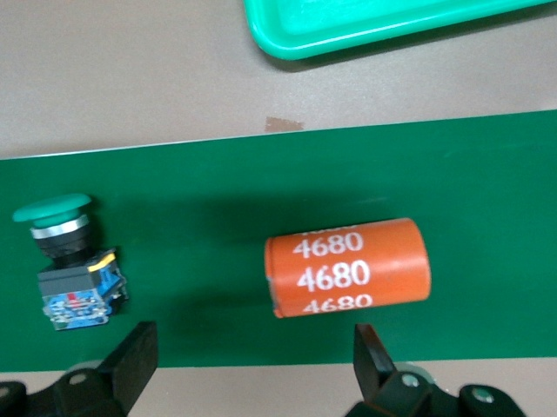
Between the spot at (18, 187) and the orange cylinder seen at (348, 267), the more distant from the lens is the spot at (18, 187).
Checking the spot at (194, 142) against the spot at (324, 109), the farther from the camera turns out to be the spot at (324, 109).
The estimated distance from the spot at (194, 142) to the orange cylinder seen at (348, 267) is 11 cm.
From the viewpoint of this photo, the spot at (441, 124) is 18 cm away.
The vector from the spot at (73, 193) to the spot at (324, 109) has a length of 18 cm.
Measured from the camera, the spot at (73, 193) is 21 cm away.
